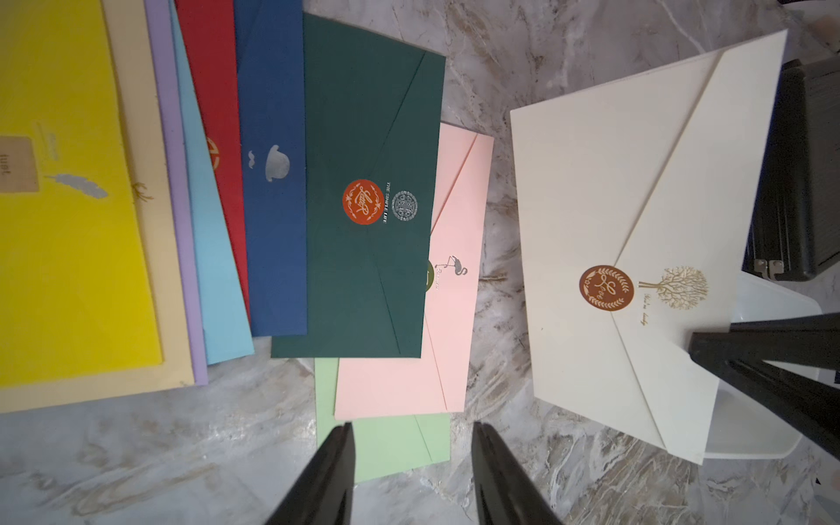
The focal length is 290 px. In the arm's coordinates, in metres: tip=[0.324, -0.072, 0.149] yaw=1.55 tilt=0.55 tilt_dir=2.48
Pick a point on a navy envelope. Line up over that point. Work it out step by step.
Navy envelope: pixel (269, 20)
Spot straight below the gripper: (354, 336)
Gap right in the picture ≈ -0.052 m
Gap up in the picture ≈ 0.200 m
Picture right, in the arm's axes = (cos(yaw), sin(yaw)) = (cos(1.55), sin(1.55)) = (0.021, 1.000)
Picture up, in the arm's axes = (-sin(yaw), cos(yaw)) = (-1.000, 0.021)
Move = gap right × picture right + gap up × picture up = -0.052 × (0.021, 1.000) + 0.200 × (-1.000, 0.021) = (-0.201, -0.048) m
New position = tip + move = (0.324, -0.072) + (-0.201, -0.048) = (0.123, -0.120) m
Distance to move = √((-0.201)² + (-0.048)²) = 0.207 m
Lined up already (within 0.02 m)? 0.207 ≥ 0.02, so no
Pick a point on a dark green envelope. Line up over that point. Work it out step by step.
Dark green envelope: pixel (374, 81)
Spot straight below the gripper: (354, 336)
Gap right in the picture ≈ 0.016 m
Gap up in the picture ≈ 0.177 m
Picture right, in the arm's axes = (cos(yaw), sin(yaw)) = (cos(1.55), sin(1.55)) = (0.021, 1.000)
Picture up, in the arm's axes = (-sin(yaw), cos(yaw)) = (-1.000, 0.021)
Move = gap right × picture right + gap up × picture up = 0.016 × (0.021, 1.000) + 0.177 × (-1.000, 0.021) = (-0.177, 0.020) m
New position = tip + move = (0.324, -0.072) + (-0.177, 0.020) = (0.147, -0.052) m
Distance to move = √((-0.177)² + 0.020²) = 0.178 m
Lined up already (within 0.02 m)? 0.178 ≥ 0.02, so no
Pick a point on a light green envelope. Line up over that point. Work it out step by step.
Light green envelope: pixel (400, 443)
Spot straight below the gripper: (354, 336)
Gap right in the picture ≈ 0.037 m
Gap up in the picture ≈ -0.088 m
Picture right, in the arm's axes = (cos(yaw), sin(yaw)) = (cos(1.55), sin(1.55)) = (0.021, 1.000)
Picture up, in the arm's axes = (-sin(yaw), cos(yaw)) = (-1.000, 0.021)
Move = gap right × picture right + gap up × picture up = 0.037 × (0.021, 1.000) + (-0.088) × (-1.000, 0.021) = (0.089, 0.035) m
New position = tip + move = (0.324, -0.072) + (0.089, 0.035) = (0.413, -0.037) m
Distance to move = √(0.089² + 0.035²) = 0.096 m
Lined up already (within 0.02 m)? 0.096 ≥ 0.02, so no
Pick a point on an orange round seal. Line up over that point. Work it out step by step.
Orange round seal: pixel (605, 283)
Spot straight below the gripper: (354, 336)
Gap right in the picture ≈ 0.145 m
Gap up in the picture ≈ 0.039 m
Picture right, in the arm's axes = (cos(yaw), sin(yaw)) = (cos(1.55), sin(1.55)) = (0.021, 1.000)
Picture up, in the arm's axes = (-sin(yaw), cos(yaw)) = (-1.000, 0.021)
Move = gap right × picture right + gap up × picture up = 0.145 × (0.021, 1.000) + 0.039 × (-1.000, 0.021) = (-0.036, 0.146) m
New position = tip + move = (0.324, -0.072) + (-0.036, 0.146) = (0.288, 0.074) m
Distance to move = √((-0.036)² + 0.146²) = 0.150 m
Lined up already (within 0.02 m)? 0.150 ≥ 0.02, so no
